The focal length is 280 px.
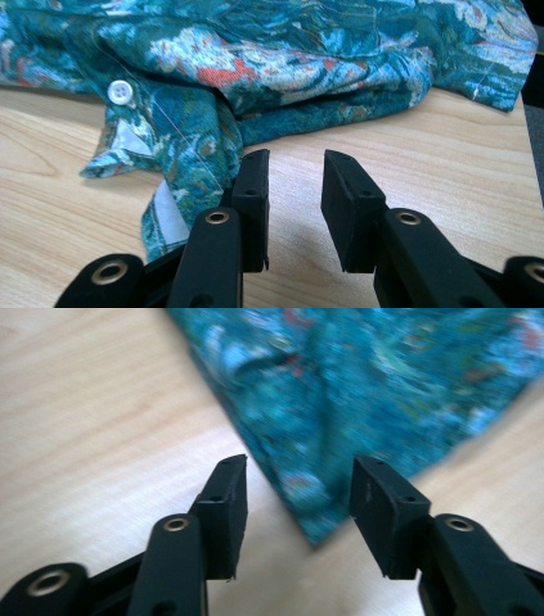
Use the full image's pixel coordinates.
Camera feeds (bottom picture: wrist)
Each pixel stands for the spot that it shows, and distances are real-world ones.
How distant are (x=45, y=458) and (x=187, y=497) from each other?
7.2cm

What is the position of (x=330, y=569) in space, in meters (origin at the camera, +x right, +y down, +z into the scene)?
(0.024, 0.043, 0.113)

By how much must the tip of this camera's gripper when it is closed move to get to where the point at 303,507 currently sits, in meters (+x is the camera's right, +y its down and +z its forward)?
(0.004, 0.012, 0.008)

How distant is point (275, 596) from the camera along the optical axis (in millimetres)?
109

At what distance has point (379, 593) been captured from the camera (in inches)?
4.32

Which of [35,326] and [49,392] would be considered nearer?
[49,392]

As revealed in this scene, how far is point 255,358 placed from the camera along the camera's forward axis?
0.15m

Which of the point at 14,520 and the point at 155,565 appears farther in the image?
the point at 14,520

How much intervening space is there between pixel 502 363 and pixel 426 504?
0.464 feet

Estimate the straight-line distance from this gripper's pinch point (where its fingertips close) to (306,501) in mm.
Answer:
14

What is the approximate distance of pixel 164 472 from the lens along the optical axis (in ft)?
0.42

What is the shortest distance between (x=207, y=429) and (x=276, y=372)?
0.158 feet

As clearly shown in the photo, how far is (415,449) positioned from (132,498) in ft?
0.42

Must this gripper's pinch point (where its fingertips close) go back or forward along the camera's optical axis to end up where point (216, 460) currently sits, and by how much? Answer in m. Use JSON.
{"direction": "forward", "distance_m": 0.019}

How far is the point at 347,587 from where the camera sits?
0.11 metres

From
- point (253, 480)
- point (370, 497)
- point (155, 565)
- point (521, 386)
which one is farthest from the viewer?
point (521, 386)

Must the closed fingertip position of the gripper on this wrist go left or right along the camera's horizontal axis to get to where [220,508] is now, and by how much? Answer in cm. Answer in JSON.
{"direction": "left", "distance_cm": 2.3}

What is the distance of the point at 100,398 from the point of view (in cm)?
14.7

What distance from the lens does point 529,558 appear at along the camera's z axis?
117mm

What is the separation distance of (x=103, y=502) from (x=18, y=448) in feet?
0.18

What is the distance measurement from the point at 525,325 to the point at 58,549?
0.27 m

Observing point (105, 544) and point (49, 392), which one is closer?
point (105, 544)

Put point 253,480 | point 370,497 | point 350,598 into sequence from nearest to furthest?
1. point 370,497
2. point 350,598
3. point 253,480

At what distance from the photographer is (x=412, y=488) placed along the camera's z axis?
76mm

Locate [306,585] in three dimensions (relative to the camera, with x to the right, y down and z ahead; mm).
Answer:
(13, 49, 110)

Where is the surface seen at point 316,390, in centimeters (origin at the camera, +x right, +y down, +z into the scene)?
(2.3, -3.8, 14.7)

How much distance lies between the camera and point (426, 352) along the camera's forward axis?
160mm
